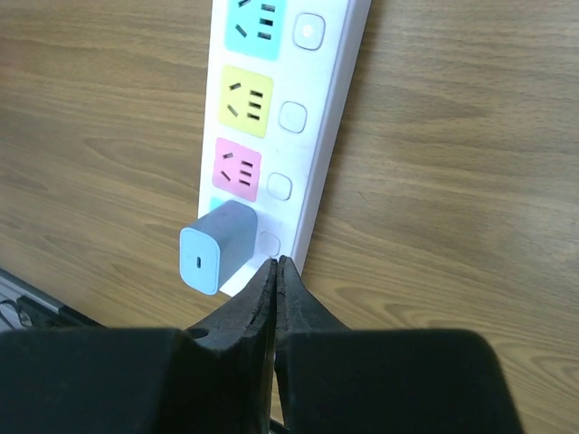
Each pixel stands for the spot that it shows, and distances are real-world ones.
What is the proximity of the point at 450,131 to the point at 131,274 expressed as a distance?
0.332 metres

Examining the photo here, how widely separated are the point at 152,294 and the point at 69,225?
128 mm

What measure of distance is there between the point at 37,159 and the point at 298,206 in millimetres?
324

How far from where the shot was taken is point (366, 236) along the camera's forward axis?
23.2 cm

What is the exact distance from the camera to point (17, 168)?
0.401 m

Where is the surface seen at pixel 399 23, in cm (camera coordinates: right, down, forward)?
(5.4, -9.8, 17.7)

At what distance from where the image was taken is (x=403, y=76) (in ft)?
0.609

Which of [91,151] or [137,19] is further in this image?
[91,151]

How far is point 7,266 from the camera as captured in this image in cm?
52.3

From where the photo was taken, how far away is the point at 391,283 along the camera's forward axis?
0.237 m

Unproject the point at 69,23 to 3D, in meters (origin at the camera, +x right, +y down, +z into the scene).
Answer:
(-0.175, -0.155, 0.278)

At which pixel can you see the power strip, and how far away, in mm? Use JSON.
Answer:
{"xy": [312, 127], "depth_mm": 188}

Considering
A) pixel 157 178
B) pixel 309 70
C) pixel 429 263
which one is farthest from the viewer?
pixel 157 178

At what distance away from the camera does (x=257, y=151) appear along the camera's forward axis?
208 millimetres

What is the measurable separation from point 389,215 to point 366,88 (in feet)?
0.249

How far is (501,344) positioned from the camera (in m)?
0.218

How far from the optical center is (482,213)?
0.194 m

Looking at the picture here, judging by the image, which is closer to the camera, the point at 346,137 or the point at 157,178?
the point at 346,137
